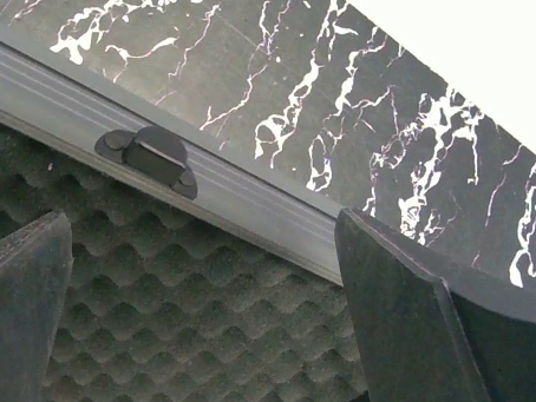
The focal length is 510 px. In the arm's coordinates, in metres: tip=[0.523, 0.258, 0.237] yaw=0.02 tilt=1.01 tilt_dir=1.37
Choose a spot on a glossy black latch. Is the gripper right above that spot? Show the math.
Glossy black latch: at (149, 150)
Where the gripper would land: (194, 215)
Error right in the image ≈ -0.017 m
Error up in the image ≈ 0.018 m
Image right, in the arm's axes = (cos(yaw), sin(yaw)) = (cos(0.02), sin(0.02)) = (1.000, 0.020)
Image up, in the arm's axes = (-sin(yaw), cos(yaw)) = (-0.020, 1.000)
Move = error right × image right + error up × image up = -0.017 × (1.000, 0.020) + 0.018 × (-0.020, 1.000) = (-0.017, 0.018) m
New position = tip + move = (0.523, 0.258) + (-0.017, 0.018) = (0.506, 0.276) m
Distance to move = √((-0.017)² + 0.018²) = 0.025 m
Lined up (within 0.02 m)? 0.025 ≥ 0.02, so no
